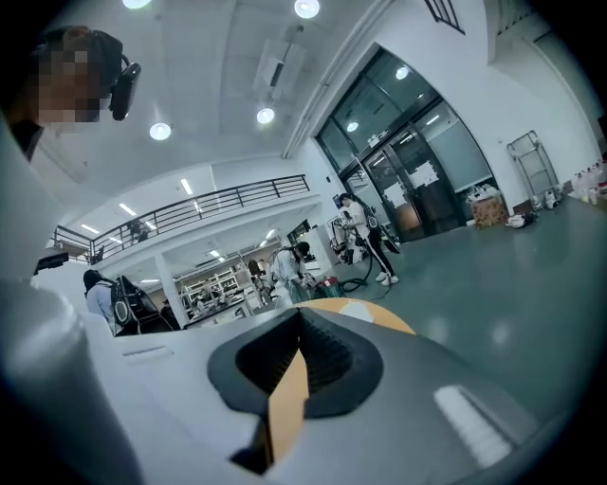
> How far into the scene is pixel (258, 206), counting from the camera? A rough figure will do.
13 feet
> What's the depth of pixel (376, 131) in this frame? A rough figure will do.
9 feet
> Where along the depth axis is pixel (366, 260), counting from the camera? A rough figure will do.
11 feet
> How far is pixel (230, 131) from where the picture was taken? A rough figure will do.
12 feet
> What's the length of the vector from pixel (376, 131) to pixel (196, 147)? A rough figure will do.
17 feet
> What depth does the camera see pixel (320, 260) at? A rough figure will do.
17 feet
> What distance separates pixel (320, 260) from pixel (230, 131)? A rough figure will do.
18 feet
